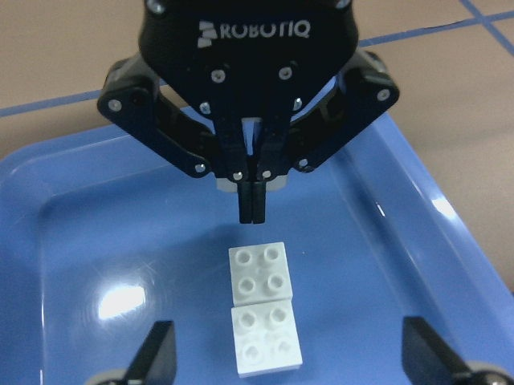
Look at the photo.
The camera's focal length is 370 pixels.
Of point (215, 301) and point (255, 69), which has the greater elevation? point (255, 69)
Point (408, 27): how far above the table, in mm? approx. 0 mm
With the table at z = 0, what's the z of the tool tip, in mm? approx. 57 mm
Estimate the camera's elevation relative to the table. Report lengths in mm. approx. 224 mm
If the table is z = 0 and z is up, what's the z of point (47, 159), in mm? approx. 28 mm
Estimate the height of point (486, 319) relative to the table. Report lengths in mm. approx. 26 mm
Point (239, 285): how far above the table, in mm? approx. 22 mm
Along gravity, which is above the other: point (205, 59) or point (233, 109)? point (205, 59)
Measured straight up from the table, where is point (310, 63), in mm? approx. 132 mm
